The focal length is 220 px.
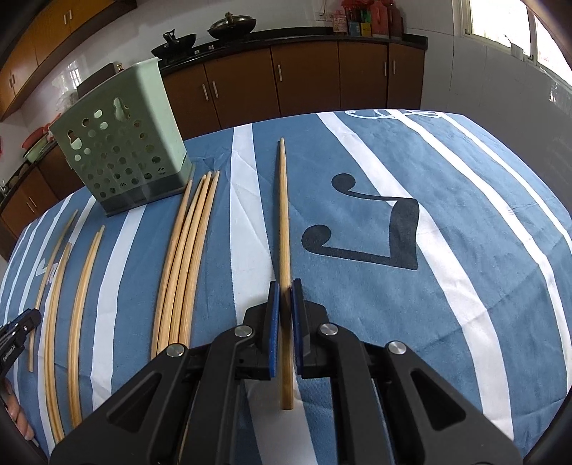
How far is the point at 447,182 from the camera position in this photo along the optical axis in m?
0.183

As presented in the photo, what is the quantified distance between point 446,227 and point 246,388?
7.25 inches

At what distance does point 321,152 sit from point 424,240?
14.7 centimetres

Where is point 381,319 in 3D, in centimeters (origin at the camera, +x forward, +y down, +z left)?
(11.2, 5.0, -5.5)

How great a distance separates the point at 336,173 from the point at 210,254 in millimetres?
137

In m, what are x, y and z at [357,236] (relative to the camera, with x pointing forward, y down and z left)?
(0.153, 0.003, -0.051)

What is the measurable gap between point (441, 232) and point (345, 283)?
0.308 feet

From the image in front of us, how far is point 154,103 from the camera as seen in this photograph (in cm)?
14.6

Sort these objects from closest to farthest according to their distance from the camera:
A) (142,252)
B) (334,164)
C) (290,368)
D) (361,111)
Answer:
(290,368), (142,252), (334,164), (361,111)

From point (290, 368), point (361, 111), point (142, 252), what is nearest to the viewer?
point (290, 368)

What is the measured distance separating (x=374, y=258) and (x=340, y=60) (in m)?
1.424

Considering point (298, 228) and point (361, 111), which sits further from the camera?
point (361, 111)

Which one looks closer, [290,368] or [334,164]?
[290,368]

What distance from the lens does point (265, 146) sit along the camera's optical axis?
0.256 m

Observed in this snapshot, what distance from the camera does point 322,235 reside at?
158mm

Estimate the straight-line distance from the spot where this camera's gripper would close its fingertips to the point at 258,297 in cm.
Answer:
1.9

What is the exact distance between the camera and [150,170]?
188mm

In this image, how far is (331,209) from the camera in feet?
0.570

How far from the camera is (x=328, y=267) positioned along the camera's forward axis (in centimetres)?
14.0

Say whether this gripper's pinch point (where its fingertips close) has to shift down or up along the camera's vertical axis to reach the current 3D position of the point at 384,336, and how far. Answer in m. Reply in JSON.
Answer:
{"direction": "down", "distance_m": 0.022}

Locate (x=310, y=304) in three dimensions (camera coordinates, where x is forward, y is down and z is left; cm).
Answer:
(9.9, 3.4, -1.1)

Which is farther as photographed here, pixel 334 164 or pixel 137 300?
pixel 334 164

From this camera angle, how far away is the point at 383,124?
279mm

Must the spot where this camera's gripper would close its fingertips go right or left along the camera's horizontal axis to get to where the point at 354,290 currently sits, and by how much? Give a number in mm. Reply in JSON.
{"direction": "right", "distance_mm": 40}

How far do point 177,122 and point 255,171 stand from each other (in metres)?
1.229

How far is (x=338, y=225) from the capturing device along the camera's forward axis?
0.531 feet

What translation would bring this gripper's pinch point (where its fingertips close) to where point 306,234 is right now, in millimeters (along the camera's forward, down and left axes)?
(31, -35, -14)
